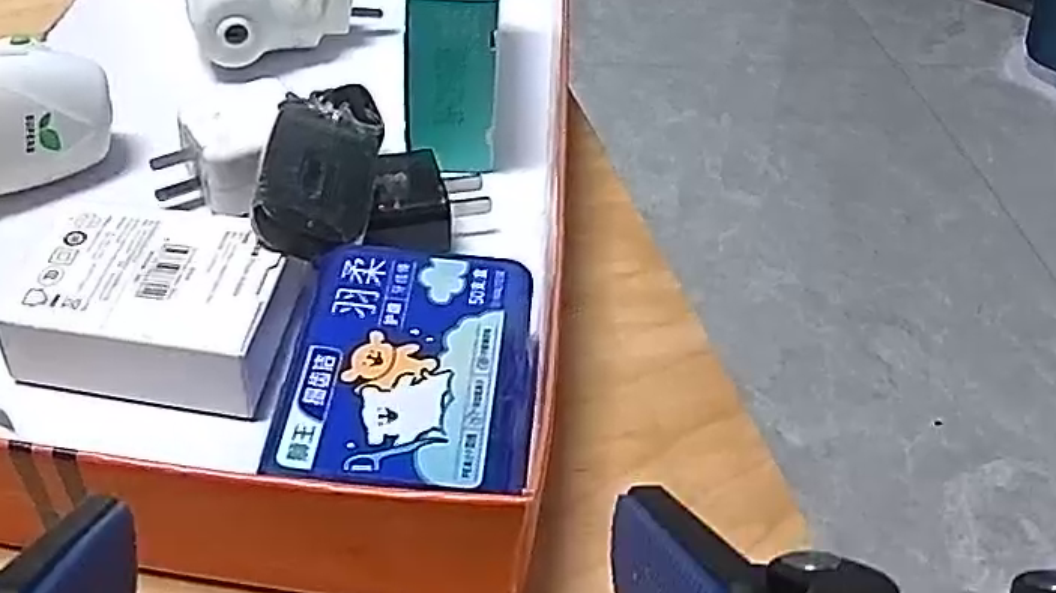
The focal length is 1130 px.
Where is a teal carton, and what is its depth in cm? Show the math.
Location: (454, 35)
Edge pixels: (406, 26), (498, 29)
Apparent size = sqrt((498 - 406)^2 + (29 - 26)^2) = 92 px
True size: about 2.8 cm
Distance = focal length * true size / apparent size = 1130 * 2.8 / 92 = 34.4 cm
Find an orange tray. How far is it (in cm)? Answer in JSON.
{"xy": [218, 523], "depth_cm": 24.0}
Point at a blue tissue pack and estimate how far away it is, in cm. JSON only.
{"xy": [413, 380], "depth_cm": 26.5}
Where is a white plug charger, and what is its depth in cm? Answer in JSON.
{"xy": [218, 147], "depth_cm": 35.0}
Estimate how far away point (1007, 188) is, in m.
0.98
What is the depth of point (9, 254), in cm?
35.4
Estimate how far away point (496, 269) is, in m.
0.29
